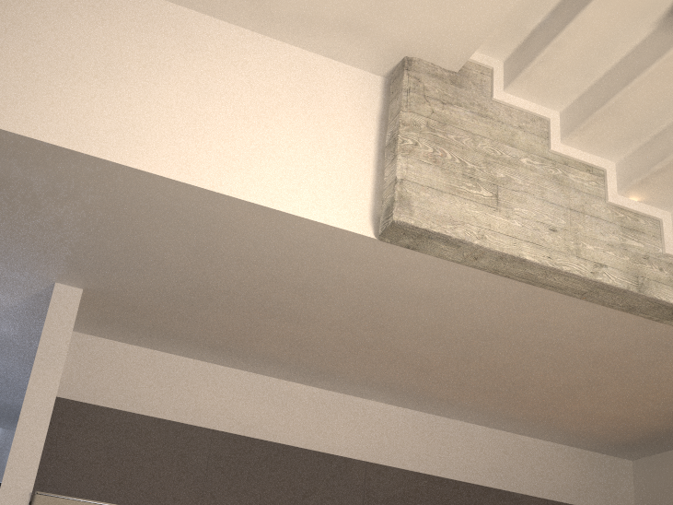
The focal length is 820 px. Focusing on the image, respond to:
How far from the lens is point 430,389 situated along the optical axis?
4850 mm

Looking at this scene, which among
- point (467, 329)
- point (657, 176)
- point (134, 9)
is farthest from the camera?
point (467, 329)

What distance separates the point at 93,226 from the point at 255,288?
818 millimetres

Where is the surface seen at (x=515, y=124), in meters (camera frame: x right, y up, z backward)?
(0.78, 0.56, -3.64)

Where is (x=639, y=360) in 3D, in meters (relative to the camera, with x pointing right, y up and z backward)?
(1.53, -0.55, -4.17)

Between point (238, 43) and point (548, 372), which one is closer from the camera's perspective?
point (238, 43)

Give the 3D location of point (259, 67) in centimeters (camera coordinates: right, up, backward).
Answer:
(-33, 77, -344)

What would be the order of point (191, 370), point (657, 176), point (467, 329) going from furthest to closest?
point (191, 370) > point (467, 329) > point (657, 176)

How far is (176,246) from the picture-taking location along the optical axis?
3.54 meters

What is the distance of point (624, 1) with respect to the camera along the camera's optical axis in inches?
125

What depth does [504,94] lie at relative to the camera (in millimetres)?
3660

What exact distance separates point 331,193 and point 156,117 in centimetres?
75

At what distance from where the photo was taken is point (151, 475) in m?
4.06

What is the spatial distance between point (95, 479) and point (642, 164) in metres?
2.94

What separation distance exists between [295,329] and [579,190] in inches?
61.4

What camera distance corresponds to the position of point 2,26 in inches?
120

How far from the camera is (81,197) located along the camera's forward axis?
10.6 feet

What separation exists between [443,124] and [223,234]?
1031 millimetres

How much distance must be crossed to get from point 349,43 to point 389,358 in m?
1.77

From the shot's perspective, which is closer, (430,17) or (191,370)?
(430,17)

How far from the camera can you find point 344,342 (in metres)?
4.33

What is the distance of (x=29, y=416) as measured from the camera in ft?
12.1
